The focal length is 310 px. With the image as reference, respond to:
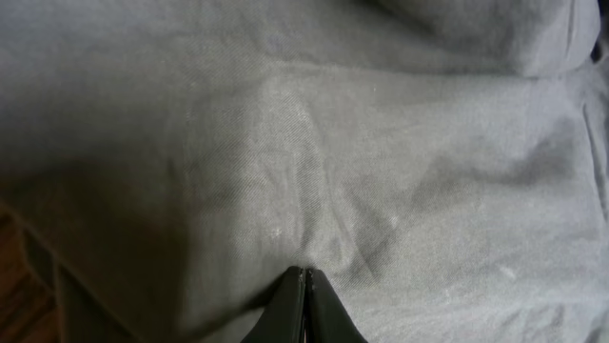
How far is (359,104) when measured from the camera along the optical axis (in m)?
0.116

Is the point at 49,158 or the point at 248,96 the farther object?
the point at 248,96

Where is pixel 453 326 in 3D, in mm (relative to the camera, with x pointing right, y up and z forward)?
(60, -63, 125)

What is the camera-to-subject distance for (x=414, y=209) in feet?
0.404

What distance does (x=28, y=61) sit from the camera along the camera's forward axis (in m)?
0.069

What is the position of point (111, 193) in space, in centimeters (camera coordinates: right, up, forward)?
(-5.0, -0.5, 7.9)

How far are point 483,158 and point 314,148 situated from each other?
8.9 centimetres

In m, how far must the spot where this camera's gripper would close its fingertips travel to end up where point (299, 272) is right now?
0.007

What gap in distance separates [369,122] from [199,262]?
0.077 m

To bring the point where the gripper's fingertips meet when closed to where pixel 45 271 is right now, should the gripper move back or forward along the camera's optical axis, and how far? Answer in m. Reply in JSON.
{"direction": "back", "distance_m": 0.024}

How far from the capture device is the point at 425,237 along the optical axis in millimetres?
122

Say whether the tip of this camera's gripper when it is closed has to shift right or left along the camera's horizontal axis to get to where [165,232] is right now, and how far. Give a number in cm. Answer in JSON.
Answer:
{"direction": "left", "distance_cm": 3.7}

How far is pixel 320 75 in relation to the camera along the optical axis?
108 millimetres

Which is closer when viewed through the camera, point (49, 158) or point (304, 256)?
point (49, 158)

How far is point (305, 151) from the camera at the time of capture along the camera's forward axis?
0.349ft

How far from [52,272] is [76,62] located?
1.97 inches

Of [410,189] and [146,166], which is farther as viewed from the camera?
[410,189]

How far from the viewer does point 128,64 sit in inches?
3.12

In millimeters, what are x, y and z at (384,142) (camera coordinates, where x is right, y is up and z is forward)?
(31, 12, 121)

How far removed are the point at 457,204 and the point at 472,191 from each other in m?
0.012

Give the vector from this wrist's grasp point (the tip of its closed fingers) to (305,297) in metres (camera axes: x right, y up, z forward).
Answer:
(0.001, 0.001, -0.015)

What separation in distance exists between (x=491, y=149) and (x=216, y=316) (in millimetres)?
139

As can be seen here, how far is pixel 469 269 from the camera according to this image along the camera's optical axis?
0.127 metres

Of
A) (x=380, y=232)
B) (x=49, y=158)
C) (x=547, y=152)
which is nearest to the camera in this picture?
(x=49, y=158)

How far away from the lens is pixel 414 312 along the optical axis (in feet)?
0.388

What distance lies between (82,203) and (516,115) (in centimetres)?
18.5

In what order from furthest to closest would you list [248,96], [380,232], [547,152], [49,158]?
1. [547,152]
2. [380,232]
3. [248,96]
4. [49,158]
